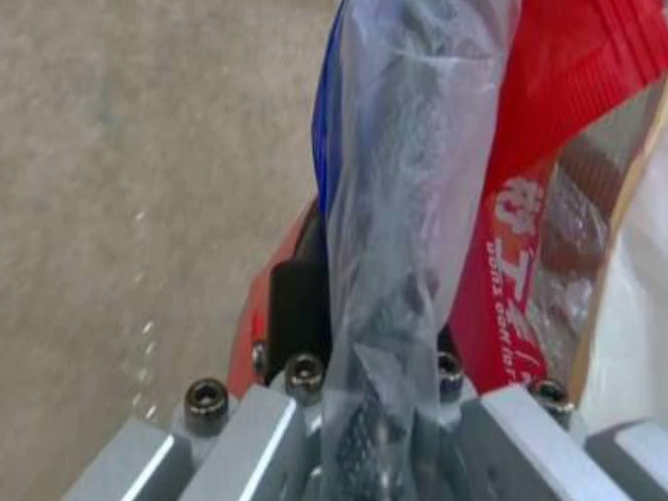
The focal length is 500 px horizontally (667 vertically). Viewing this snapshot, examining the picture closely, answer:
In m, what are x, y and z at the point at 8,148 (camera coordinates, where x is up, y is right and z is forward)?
(0.077, -0.328, 0.472)

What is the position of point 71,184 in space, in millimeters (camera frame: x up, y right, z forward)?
(51, -268, 484)

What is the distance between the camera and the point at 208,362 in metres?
0.466

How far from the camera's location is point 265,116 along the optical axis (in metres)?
0.621

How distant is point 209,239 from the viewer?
520 mm

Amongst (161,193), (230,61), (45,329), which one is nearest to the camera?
(45,329)

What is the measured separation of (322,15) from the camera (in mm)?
744

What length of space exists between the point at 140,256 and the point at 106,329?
0.067 m

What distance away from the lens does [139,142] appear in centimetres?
53.4

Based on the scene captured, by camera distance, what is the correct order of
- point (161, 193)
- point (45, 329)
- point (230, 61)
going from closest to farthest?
1. point (45, 329)
2. point (161, 193)
3. point (230, 61)

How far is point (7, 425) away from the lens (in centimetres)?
38.1

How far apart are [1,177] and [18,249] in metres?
0.065

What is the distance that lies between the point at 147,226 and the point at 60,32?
0.221m

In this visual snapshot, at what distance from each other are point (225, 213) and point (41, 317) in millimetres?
200

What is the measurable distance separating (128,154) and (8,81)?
139mm

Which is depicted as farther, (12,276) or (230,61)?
(230,61)

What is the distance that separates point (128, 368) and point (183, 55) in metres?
0.316

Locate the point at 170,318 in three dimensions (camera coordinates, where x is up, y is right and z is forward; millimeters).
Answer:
(-50, -159, 469)

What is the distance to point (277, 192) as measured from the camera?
0.580 m

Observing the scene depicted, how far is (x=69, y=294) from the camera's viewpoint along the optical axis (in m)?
0.440

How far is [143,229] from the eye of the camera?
0.494 meters

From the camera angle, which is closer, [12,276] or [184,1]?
[12,276]
